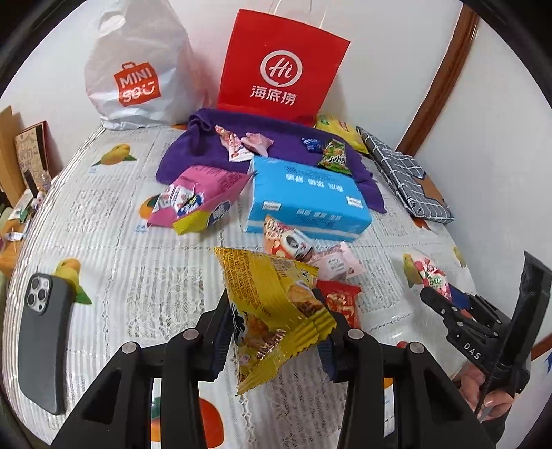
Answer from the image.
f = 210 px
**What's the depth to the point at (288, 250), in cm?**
18.3 cm.

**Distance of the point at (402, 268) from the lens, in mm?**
289 mm.

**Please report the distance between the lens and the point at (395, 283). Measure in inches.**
10.4 in.

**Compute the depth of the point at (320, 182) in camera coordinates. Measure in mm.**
249 mm.

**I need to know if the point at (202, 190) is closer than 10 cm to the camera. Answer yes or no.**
No.

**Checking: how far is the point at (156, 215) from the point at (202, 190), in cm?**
6.4 cm.

